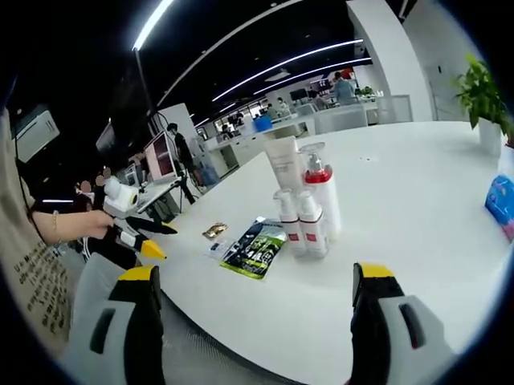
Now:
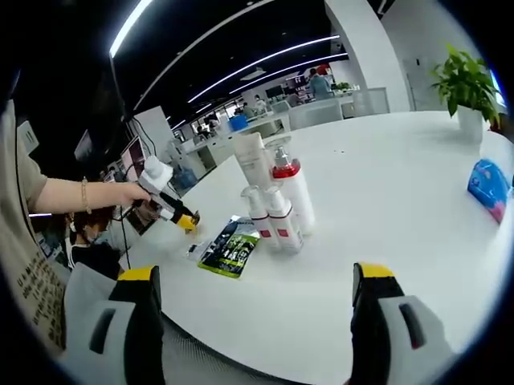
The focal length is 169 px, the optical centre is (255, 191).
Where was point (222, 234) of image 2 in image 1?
[247, 235]
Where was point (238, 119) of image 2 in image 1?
[262, 120]
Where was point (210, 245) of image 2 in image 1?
[233, 244]
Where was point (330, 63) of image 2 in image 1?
[354, 68]
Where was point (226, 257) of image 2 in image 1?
[249, 257]
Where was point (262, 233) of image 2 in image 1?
[290, 236]
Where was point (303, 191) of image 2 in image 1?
[333, 197]
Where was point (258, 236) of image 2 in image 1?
[284, 238]
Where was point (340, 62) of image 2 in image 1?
[364, 67]
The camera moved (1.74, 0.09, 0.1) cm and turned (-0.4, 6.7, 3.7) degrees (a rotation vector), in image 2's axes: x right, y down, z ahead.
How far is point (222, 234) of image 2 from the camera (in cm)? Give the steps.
Same point in image 1: (247, 235)
Lens distortion: small
With the camera's turn undone = (247, 235) rotated by (0.4, -6.7, -3.7) degrees = (230, 235)
Shift in x = 230 - 222 = 8 px, too small to triangulate
Depth ≈ 37.1 cm
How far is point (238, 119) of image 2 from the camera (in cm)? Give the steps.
Same point in image 1: (262, 120)
Lens distortion: too large to triangulate
Depth ≈ 286.6 cm
